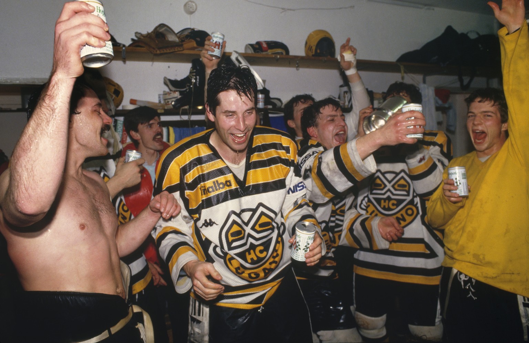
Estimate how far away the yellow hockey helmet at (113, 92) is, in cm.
381.8
